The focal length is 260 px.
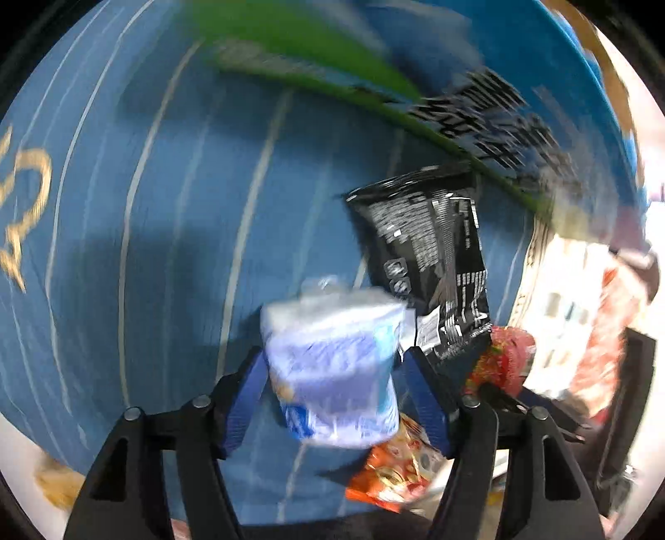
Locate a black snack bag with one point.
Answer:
(432, 266)

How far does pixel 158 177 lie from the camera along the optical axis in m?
0.082

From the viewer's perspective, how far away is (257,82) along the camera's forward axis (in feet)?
0.270

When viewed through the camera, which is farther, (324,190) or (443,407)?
(324,190)

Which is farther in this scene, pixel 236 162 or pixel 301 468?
pixel 301 468

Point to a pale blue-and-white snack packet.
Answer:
[333,370]

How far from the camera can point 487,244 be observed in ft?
0.435

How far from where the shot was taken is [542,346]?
0.172 m

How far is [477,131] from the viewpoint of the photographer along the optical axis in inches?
3.53

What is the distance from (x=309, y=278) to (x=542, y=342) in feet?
0.715

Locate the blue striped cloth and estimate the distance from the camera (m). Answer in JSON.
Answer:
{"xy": [166, 249], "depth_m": 0.090}

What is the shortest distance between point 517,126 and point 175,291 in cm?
16.3

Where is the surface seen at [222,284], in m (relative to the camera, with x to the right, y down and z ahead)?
(-0.047, 0.001, 0.100)

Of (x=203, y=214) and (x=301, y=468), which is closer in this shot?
(x=203, y=214)

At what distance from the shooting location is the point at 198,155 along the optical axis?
85 mm

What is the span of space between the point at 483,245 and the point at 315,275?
3.95 inches

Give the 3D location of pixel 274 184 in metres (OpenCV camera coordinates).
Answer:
(-0.024, -0.040, 0.096)

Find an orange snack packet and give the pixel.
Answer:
[391,470]

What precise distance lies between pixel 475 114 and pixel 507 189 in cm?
7.8

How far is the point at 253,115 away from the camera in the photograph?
8.6cm

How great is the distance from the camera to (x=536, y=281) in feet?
0.509
